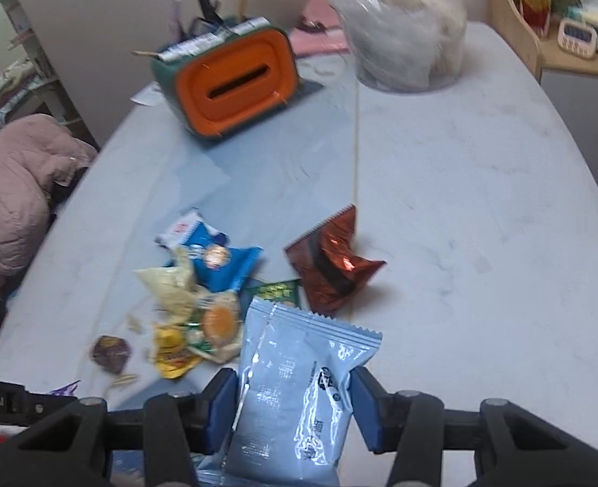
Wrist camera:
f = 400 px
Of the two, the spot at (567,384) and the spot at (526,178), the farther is the spot at (526,178).
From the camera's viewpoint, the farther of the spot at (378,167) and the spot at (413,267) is the spot at (378,167).
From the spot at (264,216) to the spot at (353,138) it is 0.175 m.
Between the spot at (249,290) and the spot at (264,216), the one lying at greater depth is the spot at (264,216).
